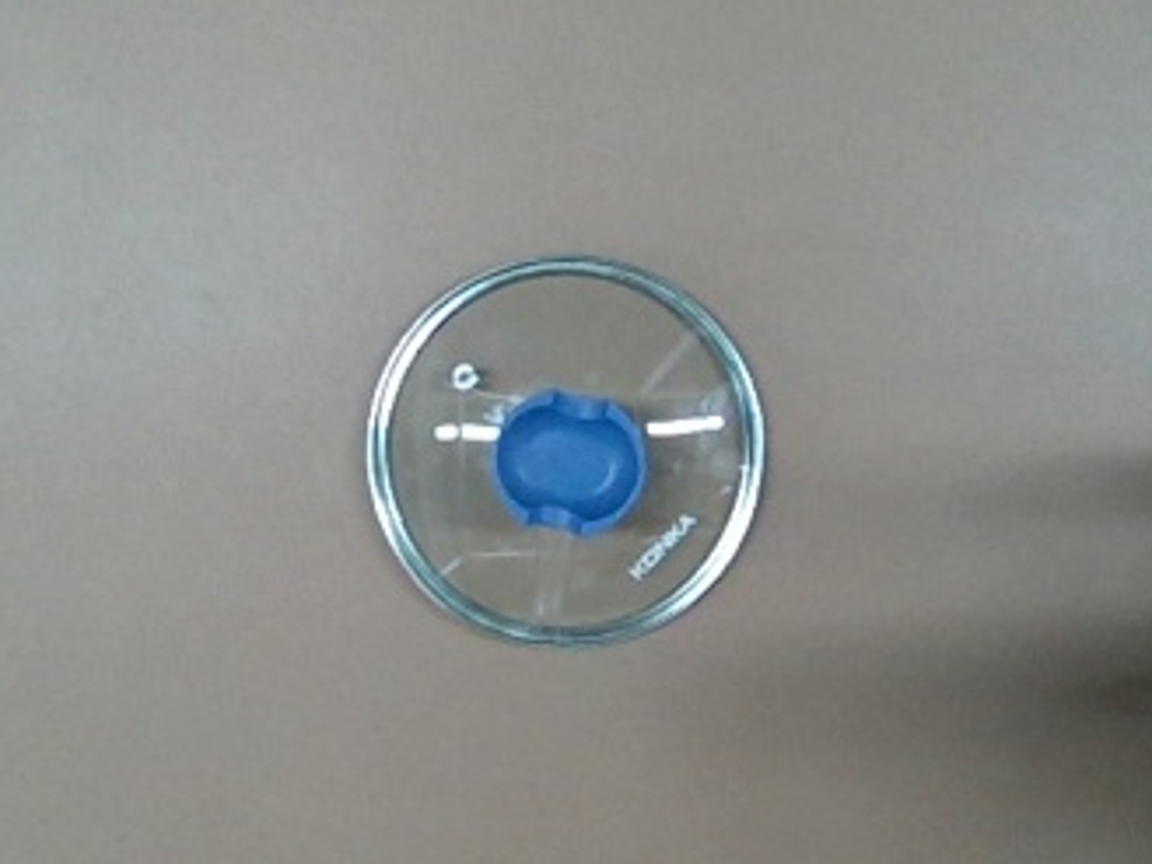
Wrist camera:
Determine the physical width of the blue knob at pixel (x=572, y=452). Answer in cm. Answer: 6.2 centimeters
